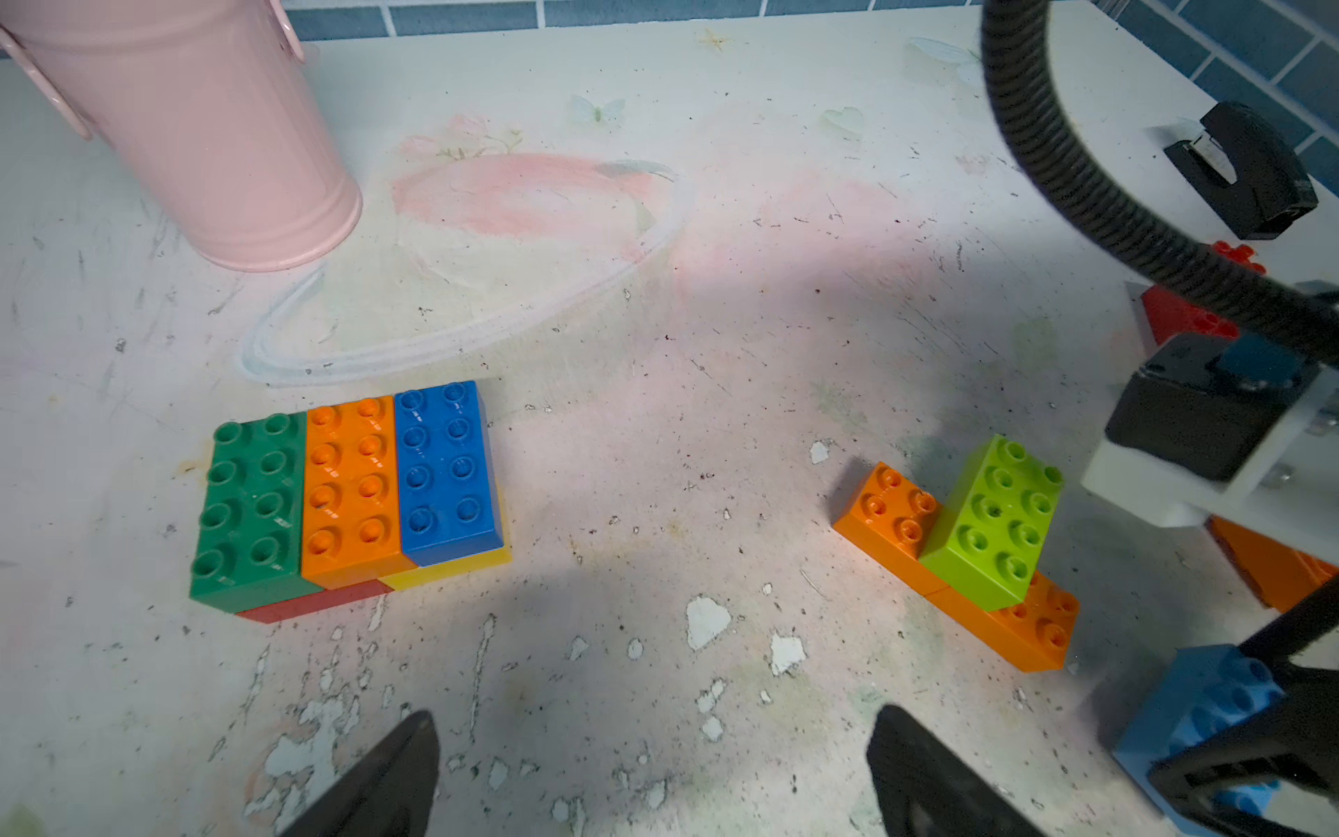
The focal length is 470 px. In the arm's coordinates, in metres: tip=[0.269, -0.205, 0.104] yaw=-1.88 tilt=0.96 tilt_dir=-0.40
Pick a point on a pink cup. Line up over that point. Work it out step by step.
Pink cup: pixel (204, 130)
Spot straight below the gripper: (623, 714)
Gap right in the picture: about -0.192 m
Gap up in the picture: about 0.212 m
Picture right, in the arm's axes = (cos(yaw), sin(yaw)) = (cos(-1.88), sin(-1.88)) = (-0.304, -0.953)
Picture up, in the arm's axes = (-sin(yaw), cos(yaw)) = (0.953, -0.304)
Move = gap right * picture right + gap up * picture up = -0.192 * (-0.304, -0.953) + 0.212 * (0.953, -0.304) = (0.260, 0.119) m
New position = tip + move = (0.269, -0.205) + (0.260, 0.119) = (0.529, -0.086) m
Distance to move = sqrt(0.260^2 + 0.119^2) = 0.286 m
Lined up to begin with (within 0.02 m)? 0.286 >= 0.02, so no
